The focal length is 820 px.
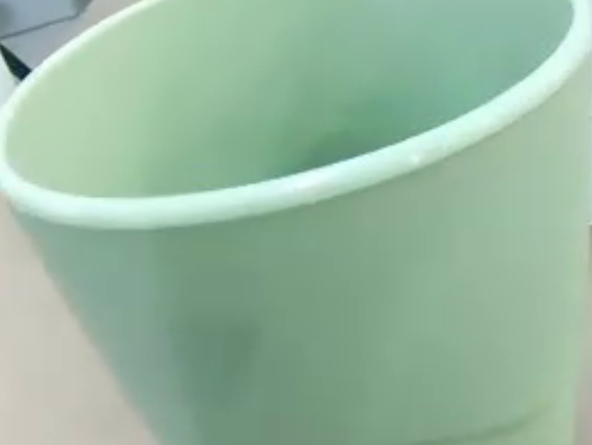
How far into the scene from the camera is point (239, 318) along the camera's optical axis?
0.286ft

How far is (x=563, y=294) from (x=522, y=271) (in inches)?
0.55

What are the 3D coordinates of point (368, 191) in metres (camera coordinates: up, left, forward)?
(0.003, -0.007, 0.079)

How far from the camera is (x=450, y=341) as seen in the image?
9.3cm

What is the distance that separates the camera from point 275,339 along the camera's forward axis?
8.9 centimetres

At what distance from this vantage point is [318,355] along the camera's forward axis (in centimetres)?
9.0

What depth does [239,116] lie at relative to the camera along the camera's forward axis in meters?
0.138

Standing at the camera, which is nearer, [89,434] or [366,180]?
[366,180]

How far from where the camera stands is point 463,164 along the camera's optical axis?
0.266 ft

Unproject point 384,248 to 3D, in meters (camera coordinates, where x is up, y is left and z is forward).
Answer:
(-0.003, -0.009, 0.083)

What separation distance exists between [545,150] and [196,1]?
66 millimetres

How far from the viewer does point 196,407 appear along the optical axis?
100 millimetres

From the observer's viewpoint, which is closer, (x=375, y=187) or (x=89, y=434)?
(x=375, y=187)

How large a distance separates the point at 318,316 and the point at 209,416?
0.024 metres

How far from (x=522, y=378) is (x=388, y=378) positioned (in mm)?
22

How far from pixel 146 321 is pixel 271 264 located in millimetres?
19

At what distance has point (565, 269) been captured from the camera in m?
0.102

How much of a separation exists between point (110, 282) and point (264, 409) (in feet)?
0.079

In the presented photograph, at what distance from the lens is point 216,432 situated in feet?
0.338

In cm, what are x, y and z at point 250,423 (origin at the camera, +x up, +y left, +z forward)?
(-2.4, 0.6, 9.9)
